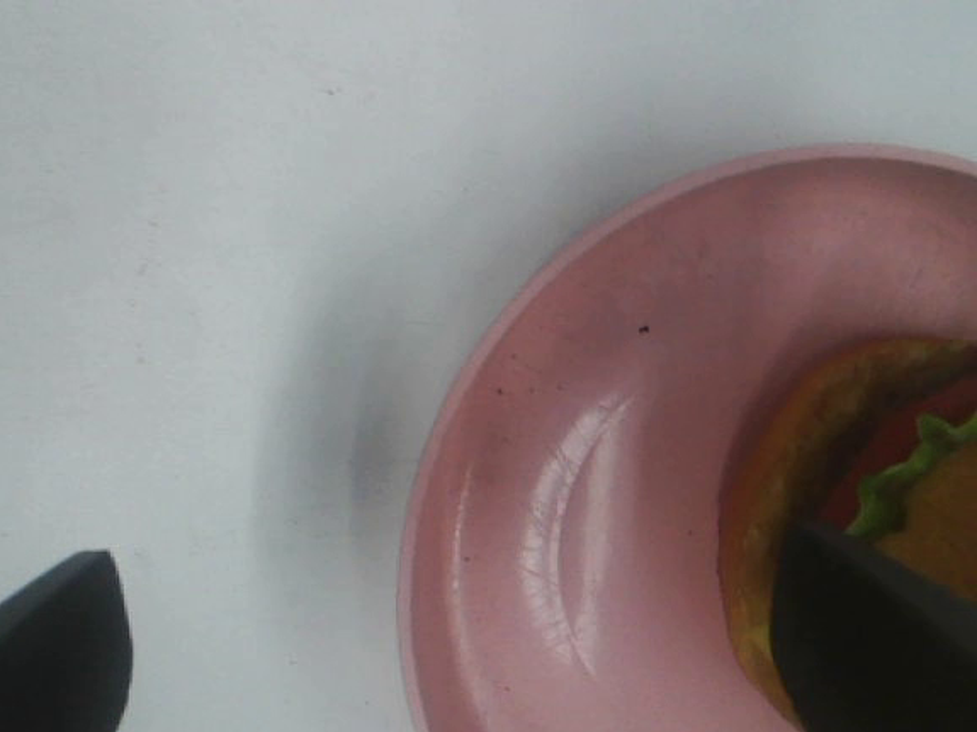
How far forward of the tool tip is the burger near (x=841, y=461), along the tool axis? (in cm) Number only. 7.3
How far must the arm move sideways so the gripper is aligned with the burger near (x=841, y=461)? (in cm) Number only. Positive means right. +9.5
depth from camera for the pink plate near (x=570, y=512)
(in cm) Number only. 21.8
Estimate the left/right move needed to align the gripper with the pink plate near (x=570, y=512). (in cm) Number only. Positive means right. +3.7
